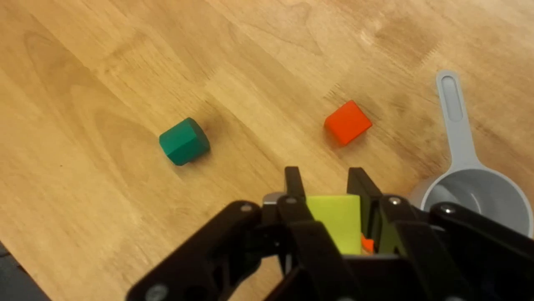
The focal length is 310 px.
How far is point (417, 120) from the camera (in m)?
0.318
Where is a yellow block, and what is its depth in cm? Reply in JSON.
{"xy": [334, 217], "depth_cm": 14.4}
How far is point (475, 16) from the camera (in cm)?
31.9
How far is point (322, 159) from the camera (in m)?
0.326
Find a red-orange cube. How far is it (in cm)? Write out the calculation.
Location: (347, 123)
Edges: (335, 110), (356, 137)
Apparent size = √((356 − 335)² + (137 − 110)²) = 34 px
Actual size ≈ 3.4 cm
Distance = focal length × actual size ÷ apparent size = 310 × 3.4 ÷ 34 = 31.0 cm
